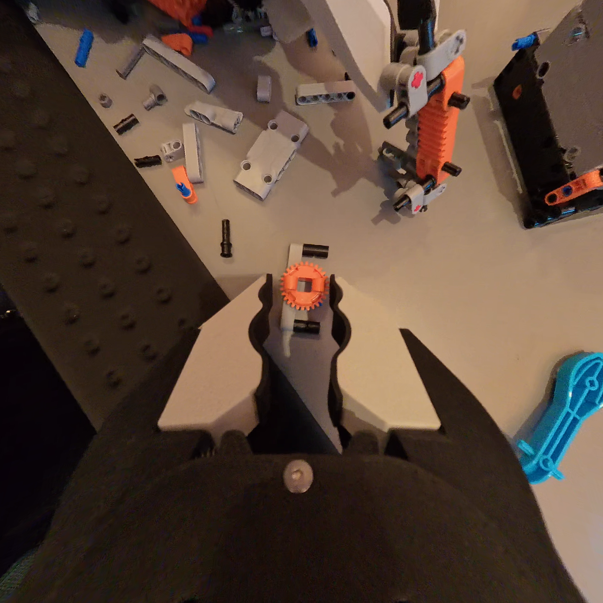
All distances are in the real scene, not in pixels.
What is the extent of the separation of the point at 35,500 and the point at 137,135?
26.1 cm

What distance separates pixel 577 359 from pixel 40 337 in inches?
12.22

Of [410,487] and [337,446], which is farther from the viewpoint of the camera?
[337,446]

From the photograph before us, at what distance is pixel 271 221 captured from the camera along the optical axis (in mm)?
166

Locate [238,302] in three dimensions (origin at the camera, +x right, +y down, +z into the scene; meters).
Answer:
(-0.027, 0.000, 0.107)

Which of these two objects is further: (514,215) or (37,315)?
(514,215)

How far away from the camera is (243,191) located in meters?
0.17

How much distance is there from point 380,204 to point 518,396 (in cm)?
14.8

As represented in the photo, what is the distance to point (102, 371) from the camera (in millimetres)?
139

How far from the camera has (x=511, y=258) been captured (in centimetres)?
16.3

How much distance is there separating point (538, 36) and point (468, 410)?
209 mm

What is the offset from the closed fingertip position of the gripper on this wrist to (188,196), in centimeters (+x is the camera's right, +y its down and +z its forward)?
(-7.2, -5.2, 0.7)

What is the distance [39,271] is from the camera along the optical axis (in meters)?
0.14

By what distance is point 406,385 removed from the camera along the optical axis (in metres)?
0.07

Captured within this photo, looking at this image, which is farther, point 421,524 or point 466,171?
point 466,171

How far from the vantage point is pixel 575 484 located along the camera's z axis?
5.95 inches

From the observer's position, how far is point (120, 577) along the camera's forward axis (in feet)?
0.12

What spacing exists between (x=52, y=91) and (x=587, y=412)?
370 mm

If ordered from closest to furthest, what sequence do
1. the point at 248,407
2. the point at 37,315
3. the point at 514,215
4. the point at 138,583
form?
the point at 138,583
the point at 248,407
the point at 37,315
the point at 514,215

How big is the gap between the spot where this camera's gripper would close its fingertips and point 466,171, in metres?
0.13

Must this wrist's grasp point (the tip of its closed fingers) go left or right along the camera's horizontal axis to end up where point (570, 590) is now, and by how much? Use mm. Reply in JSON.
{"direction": "right", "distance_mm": 42}

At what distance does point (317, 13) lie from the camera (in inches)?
3.60

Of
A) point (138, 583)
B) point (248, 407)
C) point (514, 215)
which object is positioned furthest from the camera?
point (514, 215)

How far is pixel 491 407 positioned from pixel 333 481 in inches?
6.18

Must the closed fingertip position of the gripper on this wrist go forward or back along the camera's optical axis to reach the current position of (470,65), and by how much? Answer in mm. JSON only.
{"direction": "forward", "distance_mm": 21}

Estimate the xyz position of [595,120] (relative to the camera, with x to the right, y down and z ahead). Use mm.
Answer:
(137, -85, 118)

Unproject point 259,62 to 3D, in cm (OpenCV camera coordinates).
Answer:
(-2.9, -16.5, 17.5)
